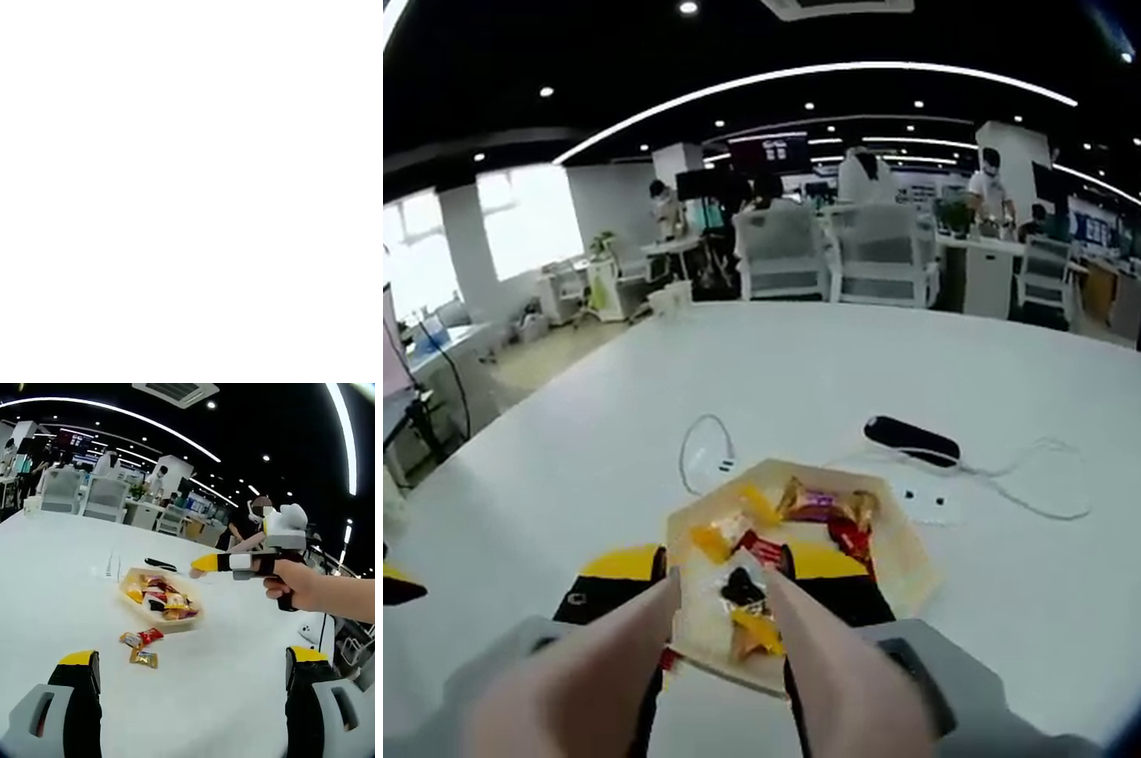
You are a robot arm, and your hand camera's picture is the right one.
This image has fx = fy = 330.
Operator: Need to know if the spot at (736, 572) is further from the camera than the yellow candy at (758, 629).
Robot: yes
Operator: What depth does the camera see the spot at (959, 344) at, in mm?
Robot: about 566 millimeters
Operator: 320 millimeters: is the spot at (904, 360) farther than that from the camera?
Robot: yes
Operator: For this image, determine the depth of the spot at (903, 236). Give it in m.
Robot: about 1.362 meters
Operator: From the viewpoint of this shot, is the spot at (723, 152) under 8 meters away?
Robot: yes
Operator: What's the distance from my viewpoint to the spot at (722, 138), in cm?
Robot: about 490.1 centimeters
